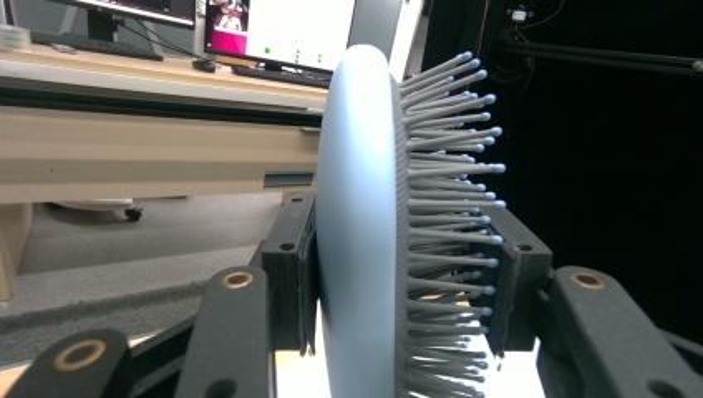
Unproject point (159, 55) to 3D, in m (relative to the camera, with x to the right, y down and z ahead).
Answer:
(-0.682, -0.509, 1.267)

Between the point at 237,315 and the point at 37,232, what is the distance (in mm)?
1842

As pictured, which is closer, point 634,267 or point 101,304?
point 634,267

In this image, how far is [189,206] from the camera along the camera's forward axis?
189.1 cm

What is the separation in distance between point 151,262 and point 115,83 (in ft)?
2.35

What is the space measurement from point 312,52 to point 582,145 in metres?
1.14

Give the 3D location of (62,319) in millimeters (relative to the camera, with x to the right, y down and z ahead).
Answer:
(-886, 366, 1089)

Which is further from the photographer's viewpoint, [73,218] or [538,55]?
[73,218]

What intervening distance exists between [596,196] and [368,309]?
124.9 centimetres

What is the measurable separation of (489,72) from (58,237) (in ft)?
5.85

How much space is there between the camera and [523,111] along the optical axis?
1.28m

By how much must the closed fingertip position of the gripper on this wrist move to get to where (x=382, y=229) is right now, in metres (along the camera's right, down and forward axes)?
(-0.003, -0.001, -0.039)

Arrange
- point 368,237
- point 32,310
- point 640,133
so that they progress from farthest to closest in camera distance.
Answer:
point 32,310 > point 640,133 > point 368,237

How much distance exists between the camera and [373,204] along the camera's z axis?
0.245 ft

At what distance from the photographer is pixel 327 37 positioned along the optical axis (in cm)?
161.0

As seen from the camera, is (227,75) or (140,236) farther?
(140,236)

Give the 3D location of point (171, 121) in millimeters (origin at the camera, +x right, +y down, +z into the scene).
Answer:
(-579, -247, 1147)

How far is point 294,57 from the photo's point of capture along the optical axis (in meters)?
1.58

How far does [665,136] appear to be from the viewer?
0.92 meters

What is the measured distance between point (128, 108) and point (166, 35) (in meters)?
0.91

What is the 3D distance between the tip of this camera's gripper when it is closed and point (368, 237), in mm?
39

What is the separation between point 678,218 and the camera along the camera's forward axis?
91.5 cm

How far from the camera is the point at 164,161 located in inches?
47.23

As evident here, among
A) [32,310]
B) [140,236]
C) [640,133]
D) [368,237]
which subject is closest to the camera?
[368,237]

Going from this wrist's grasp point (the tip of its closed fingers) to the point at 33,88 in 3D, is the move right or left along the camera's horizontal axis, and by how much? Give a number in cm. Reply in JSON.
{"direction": "left", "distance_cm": 63.6}

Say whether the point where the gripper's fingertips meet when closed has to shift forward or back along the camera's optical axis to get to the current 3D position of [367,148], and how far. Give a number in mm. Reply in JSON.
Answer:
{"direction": "back", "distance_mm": 37}

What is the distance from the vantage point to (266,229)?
1.82 metres
